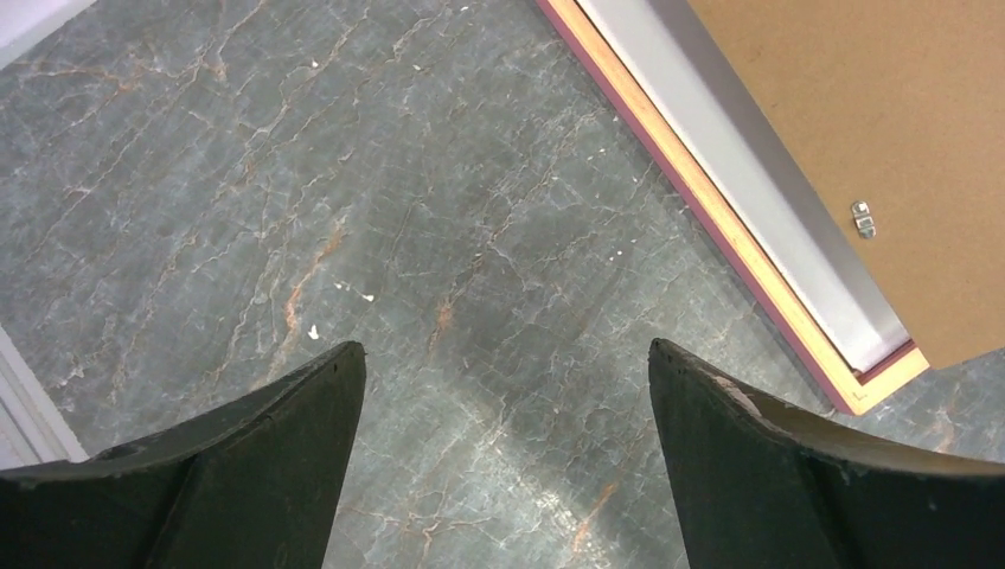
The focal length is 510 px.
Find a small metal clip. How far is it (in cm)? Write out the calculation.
Pixel: (859, 208)
Edge pixels: (857, 201), (869, 237)
Size in pixels = sqrt((869 - 857)^2 + (237 - 201)^2) = 38 px
Physical size: about 2.3 cm
Depth = focal length * physical size / size in pixels = 510 * 2.3 / 38 = 30.9 cm
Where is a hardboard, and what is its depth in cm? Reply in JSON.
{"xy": [870, 76], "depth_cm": 27.4}
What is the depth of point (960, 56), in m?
0.251
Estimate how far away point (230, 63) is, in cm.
39.3
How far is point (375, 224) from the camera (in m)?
0.379
